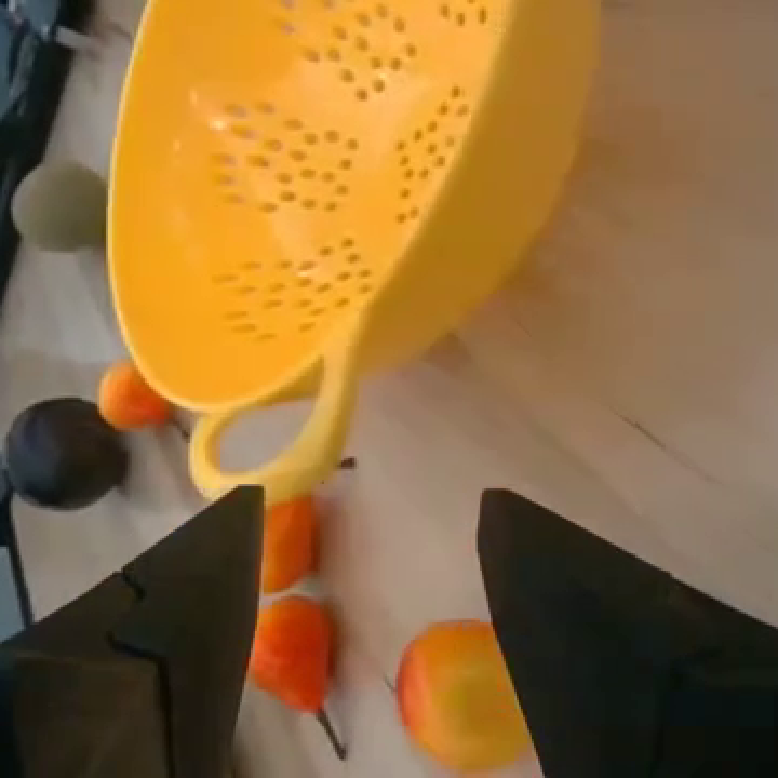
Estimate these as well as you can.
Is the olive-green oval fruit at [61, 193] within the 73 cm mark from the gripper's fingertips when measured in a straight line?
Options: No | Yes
Yes
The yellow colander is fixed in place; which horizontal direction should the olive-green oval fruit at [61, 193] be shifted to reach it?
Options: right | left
right
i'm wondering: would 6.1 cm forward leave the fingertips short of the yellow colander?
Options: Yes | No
Yes
